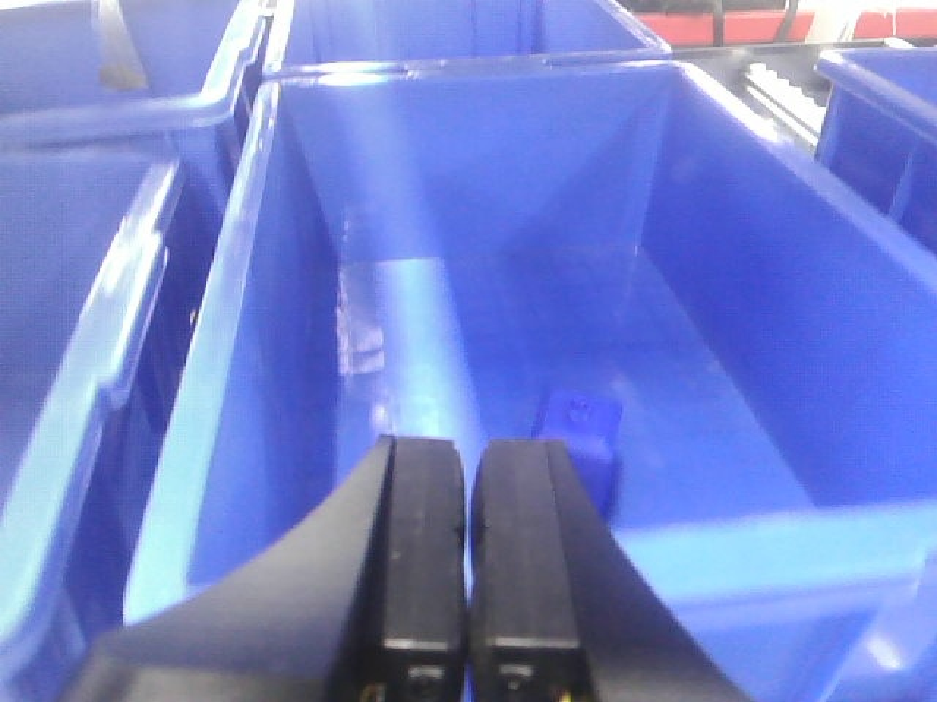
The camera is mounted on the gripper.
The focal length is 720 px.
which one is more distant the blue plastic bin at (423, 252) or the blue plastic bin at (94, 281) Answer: the blue plastic bin at (423, 252)
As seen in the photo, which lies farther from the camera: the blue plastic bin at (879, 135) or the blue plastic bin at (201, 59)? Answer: the blue plastic bin at (201, 59)
